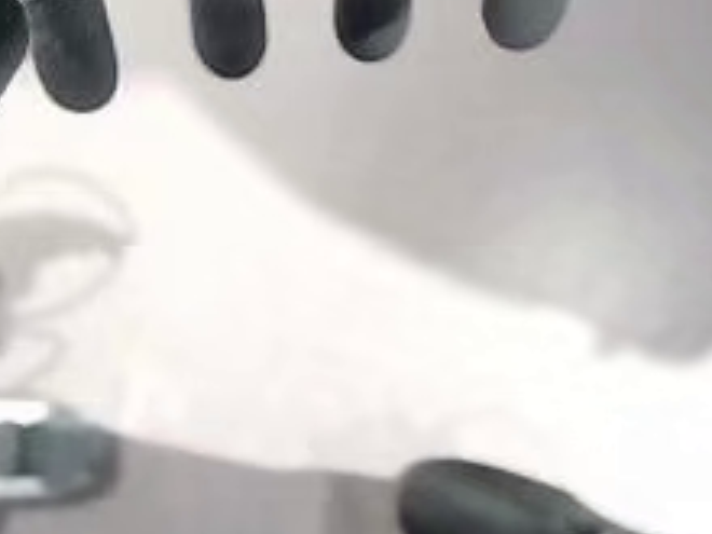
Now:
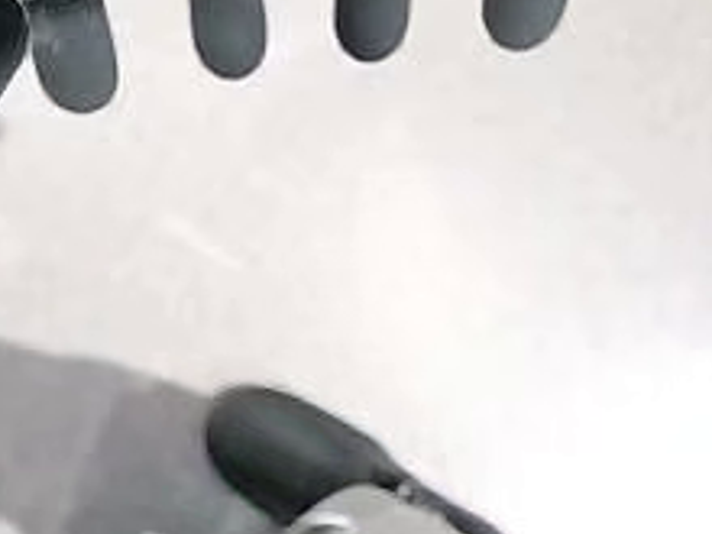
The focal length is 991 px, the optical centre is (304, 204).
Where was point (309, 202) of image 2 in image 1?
[437, 274]
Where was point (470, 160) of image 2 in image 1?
[580, 192]
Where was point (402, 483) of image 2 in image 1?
[603, 532]
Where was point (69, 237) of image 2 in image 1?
[230, 364]
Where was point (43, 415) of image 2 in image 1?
out of view
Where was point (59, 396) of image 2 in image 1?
[260, 512]
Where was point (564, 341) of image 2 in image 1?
out of view
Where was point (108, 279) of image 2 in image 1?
[274, 394]
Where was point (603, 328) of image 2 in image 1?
out of view
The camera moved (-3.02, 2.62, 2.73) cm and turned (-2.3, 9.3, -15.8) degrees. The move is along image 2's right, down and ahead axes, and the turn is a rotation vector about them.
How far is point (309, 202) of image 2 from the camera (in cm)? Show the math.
In image 1: (437, 274)
Lens distortion: small
With the camera's turn undone = (437, 274) rotated by (2.3, -9.3, 15.8) degrees = (259, 245)
Disparity in x = 259 − 309 = -50 px
Pixels from centre = 259 − 304 = -45 px
Depth = (focal length × move right − pixels from centre × move ahead) ÷ disparity = (991 × (-3.02) − (-45) × 2.73) ÷ (-50) = (-2992.82 − (-122.85)) ÷ (-50) = -2869.97 ÷ (-50) = 57.4 cm
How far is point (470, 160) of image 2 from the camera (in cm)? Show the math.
In image 1: (580, 192)
Lens distortion: small
With the camera's turn undone = (580, 192) rotated by (2.3, -9.3, 15.8) degrees = (413, 205)
Disparity in x = 413 − 470 = -57 px
Pixels from centre = 413 − 304 = 109 px
Depth = (focal length × move right − pixels from centre × move ahead) ÷ disparity = (991 × (-3.02) − 109 × 2.73) ÷ (-57) = (-2992.82 − 297.57) ÷ (-57) = -3290.39 ÷ (-57) = 57.7 cm
